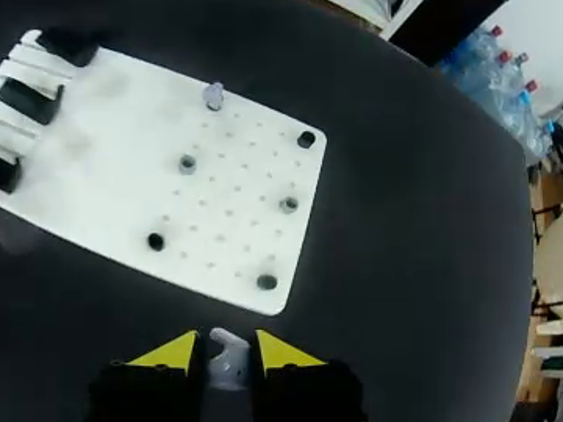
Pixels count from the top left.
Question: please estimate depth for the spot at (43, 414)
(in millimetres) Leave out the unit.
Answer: 153

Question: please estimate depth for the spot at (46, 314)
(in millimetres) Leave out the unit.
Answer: 175

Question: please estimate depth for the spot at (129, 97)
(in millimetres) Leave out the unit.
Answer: 228

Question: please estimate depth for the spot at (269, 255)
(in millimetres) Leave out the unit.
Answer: 237

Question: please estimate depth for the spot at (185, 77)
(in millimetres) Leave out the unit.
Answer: 251

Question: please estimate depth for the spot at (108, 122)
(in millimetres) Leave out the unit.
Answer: 218

